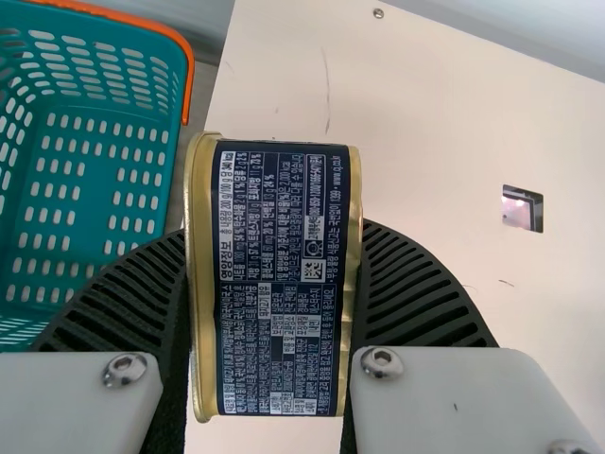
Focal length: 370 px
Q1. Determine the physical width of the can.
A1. 47 mm

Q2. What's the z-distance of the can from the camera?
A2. 104 mm

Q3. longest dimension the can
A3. 82 mm

